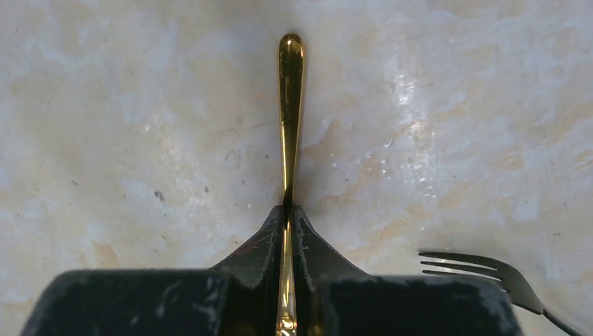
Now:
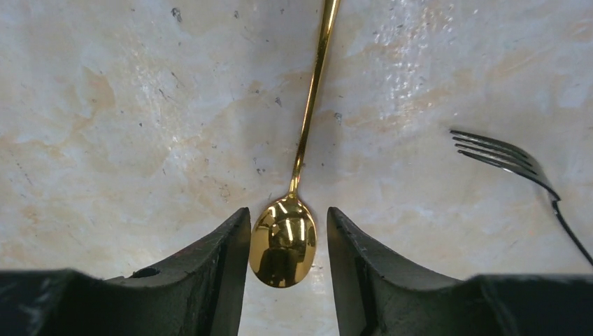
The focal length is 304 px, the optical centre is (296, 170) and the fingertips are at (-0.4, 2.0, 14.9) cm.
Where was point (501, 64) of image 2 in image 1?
[447, 195]
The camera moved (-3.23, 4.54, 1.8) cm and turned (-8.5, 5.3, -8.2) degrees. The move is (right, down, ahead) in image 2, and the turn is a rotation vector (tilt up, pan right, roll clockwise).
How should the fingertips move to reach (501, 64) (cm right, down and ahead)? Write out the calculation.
In image 1: (447, 195)
Lens distortion: small
With the camera's turn undone = (447, 195) rotated by (8.5, -5.3, 8.2) degrees = (411, 168)
Parallax in y = 168 − 64 = 104 px
Pixels from centre = 168 − 170 = -2 px
Depth = (focal length × move down − pixels from centre × move ahead) ÷ parallax = (304 × 4.54 − (-2) × 1.8) ÷ 104 = (1380.16 − (-3.6)) ÷ 104 = 1383.76 ÷ 104 = 13.3 cm
Right of the camera = (x − centre x) × depth ÷ focal length = (501 − 296) × 13.3 ÷ 304 = 9.0 cm
Down from the camera = (y − centre y) × depth ÷ focal length = (64 − 170) × 13.3 ÷ 304 = -4.6 cm
Offset = (right, down, depth) − fingertips = (9.0, -4.6, 13.3) − (-0.4, 2.0, 14.9) = (9.4, -6.6, -1.6) cm
Between the fingers? no
